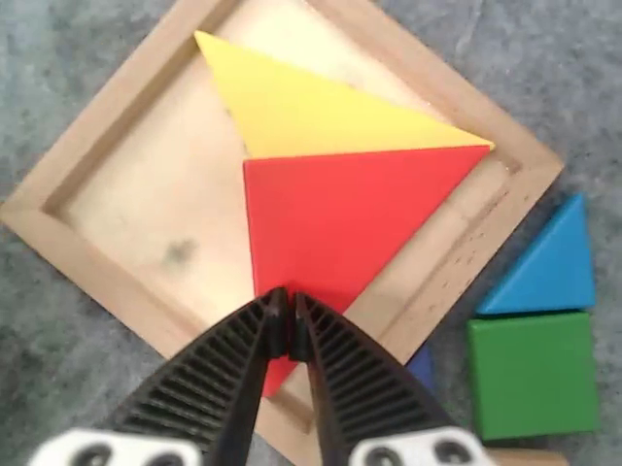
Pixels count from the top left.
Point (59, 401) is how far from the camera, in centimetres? 14.0 centimetres
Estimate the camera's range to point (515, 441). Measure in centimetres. 14.0 centimetres
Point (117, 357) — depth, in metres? 0.141 metres
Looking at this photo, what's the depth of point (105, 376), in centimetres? 14.1 centimetres
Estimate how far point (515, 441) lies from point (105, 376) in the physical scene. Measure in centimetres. 13.1 centimetres
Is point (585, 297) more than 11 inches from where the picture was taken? no
